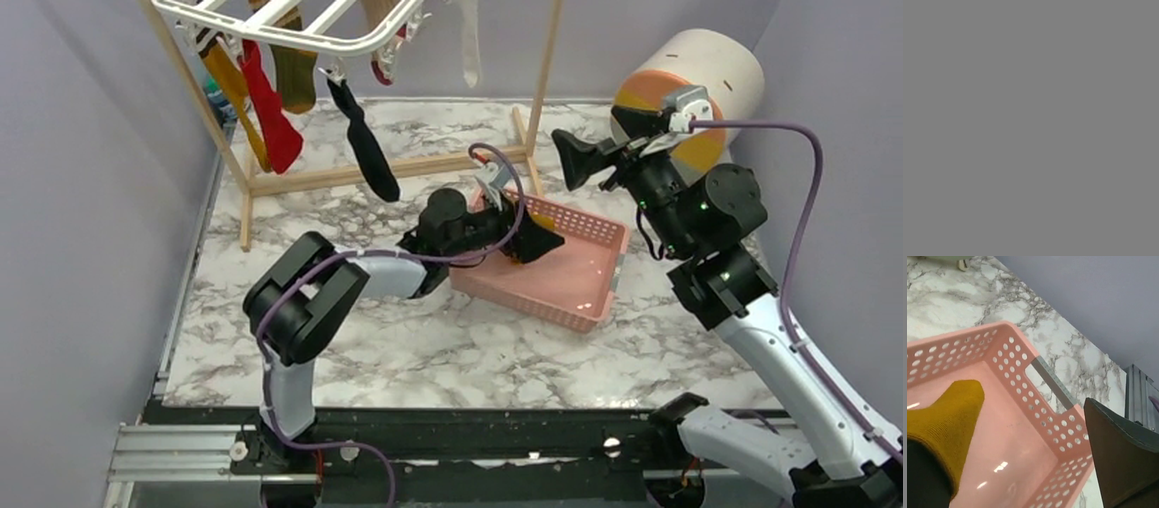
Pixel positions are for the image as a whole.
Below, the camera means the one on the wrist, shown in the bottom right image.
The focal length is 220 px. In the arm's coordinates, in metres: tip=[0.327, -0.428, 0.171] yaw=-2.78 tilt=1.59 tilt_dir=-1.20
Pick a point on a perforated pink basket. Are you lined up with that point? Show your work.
Perforated pink basket: at (1024, 366)
Spot straight below the gripper: (958, 466)
Offset right in the image ≈ 0.044 m
Offset up in the image ≈ 0.125 m
Image right, in the arm's axes = (cos(yaw), sin(yaw)) = (cos(-2.78), sin(-2.78)) = (-0.935, -0.354)
Image up, in the arm's axes = (-sin(yaw), cos(yaw)) = (0.354, -0.935)
Move = offset right * image right + offset up * image up = 0.044 * (-0.935, -0.354) + 0.125 * (0.354, -0.935) = (0.003, -0.132) m
Target = tip + move = (0.327, -0.428) + (0.003, -0.132) = (0.330, -0.560) m
Length of the move = sqrt(0.003^2 + (-0.132)^2) = 0.132 m
Lined up (within 0.02 m)? 0.132 >= 0.02, so no
